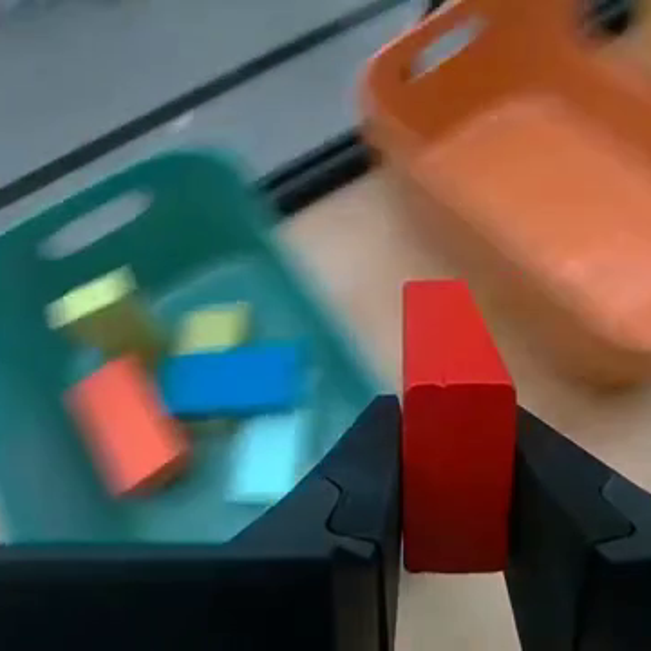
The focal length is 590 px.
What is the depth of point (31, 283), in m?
0.27
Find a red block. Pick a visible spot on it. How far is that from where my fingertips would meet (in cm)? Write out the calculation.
Where the fingertips would meet: pixel (440, 433), depth ≈ 11.0 cm
Red block: pixel (454, 420), depth ≈ 7.7 cm
Ahead = object depth − fingertip depth = 7.7 − 11.0 = -3.3 cm
Right of the fingertips ≈ -0.1 cm
Down from the fingertips ≈ -0.7 cm
Distance = √(ahead² + right² + down²) = √((-3.3)² + (-0.1)² + (-0.7)²) = 3.4 cm
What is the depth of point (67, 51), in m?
1.74
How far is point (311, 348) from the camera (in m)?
0.30
